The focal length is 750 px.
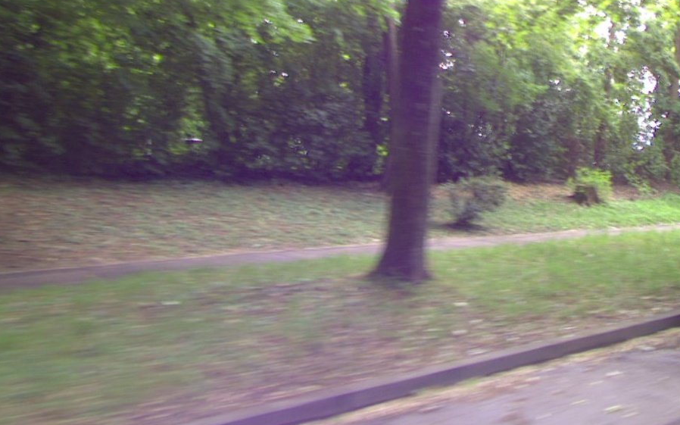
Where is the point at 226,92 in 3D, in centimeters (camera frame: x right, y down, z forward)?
(-264, -273, 1768)

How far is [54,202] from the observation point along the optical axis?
13.9 meters

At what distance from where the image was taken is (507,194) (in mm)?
19721

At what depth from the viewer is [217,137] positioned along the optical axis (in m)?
17.4

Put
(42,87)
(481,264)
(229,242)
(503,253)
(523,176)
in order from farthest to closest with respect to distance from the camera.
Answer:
(523,176) → (42,87) → (229,242) → (503,253) → (481,264)

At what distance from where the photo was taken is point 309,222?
14.7m

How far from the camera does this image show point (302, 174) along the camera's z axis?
61.6 feet

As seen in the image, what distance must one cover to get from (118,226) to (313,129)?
6.28 meters

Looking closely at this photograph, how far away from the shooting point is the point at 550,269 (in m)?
8.49

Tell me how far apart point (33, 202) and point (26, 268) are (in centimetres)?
353

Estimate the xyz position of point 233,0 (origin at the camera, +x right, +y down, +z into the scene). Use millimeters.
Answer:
(-1839, -3545, 12934)

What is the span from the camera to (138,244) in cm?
1213

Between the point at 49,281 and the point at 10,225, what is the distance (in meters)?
4.68

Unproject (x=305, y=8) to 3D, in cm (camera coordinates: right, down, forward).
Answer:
(-76, -432, 1637)

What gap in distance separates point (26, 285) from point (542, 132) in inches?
624

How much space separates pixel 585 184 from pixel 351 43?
748 cm

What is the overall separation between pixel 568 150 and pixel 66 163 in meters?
14.5

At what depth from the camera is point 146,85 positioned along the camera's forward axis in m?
16.5

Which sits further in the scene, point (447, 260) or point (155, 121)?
point (155, 121)

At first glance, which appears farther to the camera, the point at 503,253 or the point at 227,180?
the point at 227,180

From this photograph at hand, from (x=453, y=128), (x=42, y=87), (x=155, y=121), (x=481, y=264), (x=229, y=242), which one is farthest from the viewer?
(x=453, y=128)

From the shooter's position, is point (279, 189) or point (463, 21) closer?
point (279, 189)

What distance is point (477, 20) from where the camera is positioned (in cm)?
1726
